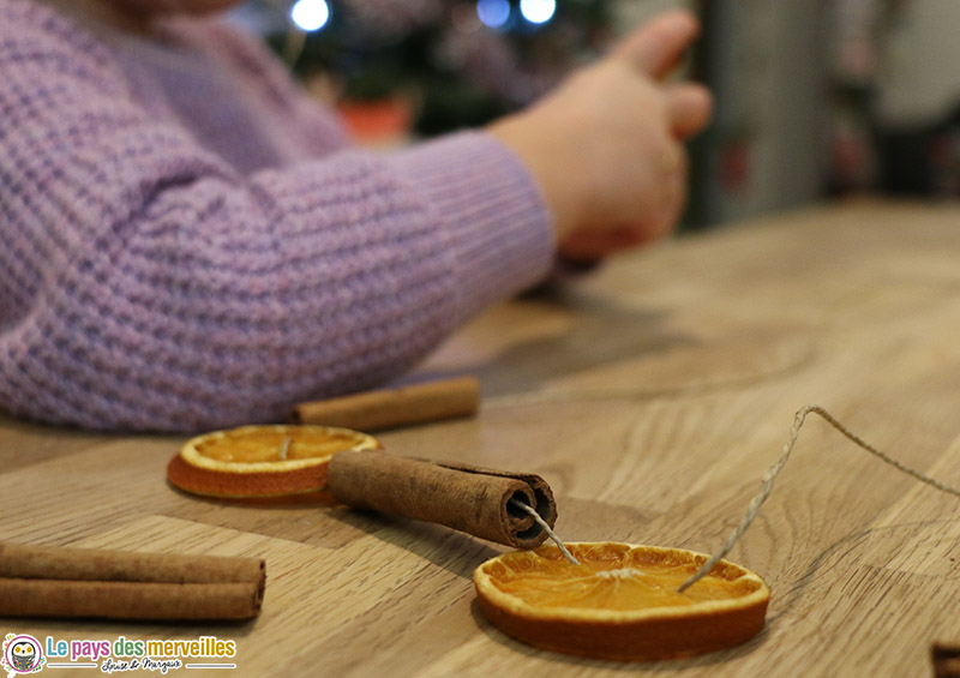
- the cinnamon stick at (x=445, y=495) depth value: 37 cm
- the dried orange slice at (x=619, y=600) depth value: 33 cm
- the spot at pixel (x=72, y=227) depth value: 46 cm
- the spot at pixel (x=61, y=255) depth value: 46 cm
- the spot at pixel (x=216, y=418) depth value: 48 cm
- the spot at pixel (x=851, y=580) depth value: 36 cm
